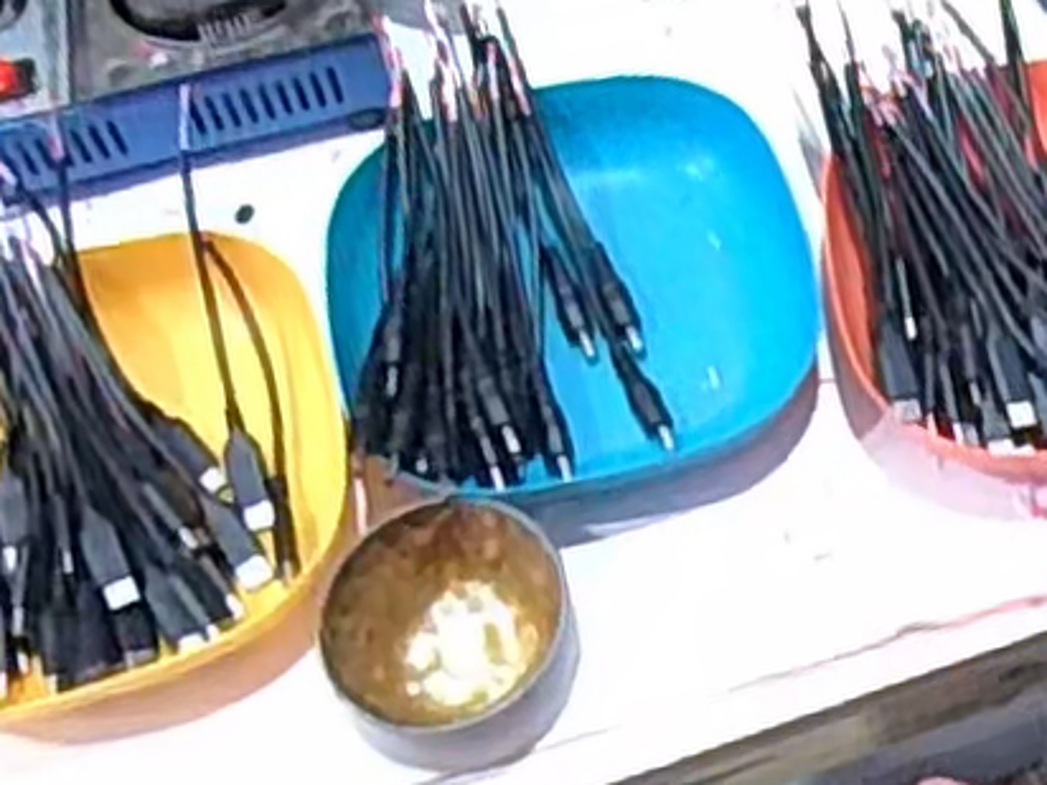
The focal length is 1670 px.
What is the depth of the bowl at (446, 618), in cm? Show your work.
Edge pixels: (446, 497), (448, 774)
True span ≈ 7.3 cm
Span in pixels = √((448 - 446)² + (774 - 497)²) = 277 px
Distance = focal length × true span / span in pixels = 1670 × 7.3 / 277 = 44.0 cm
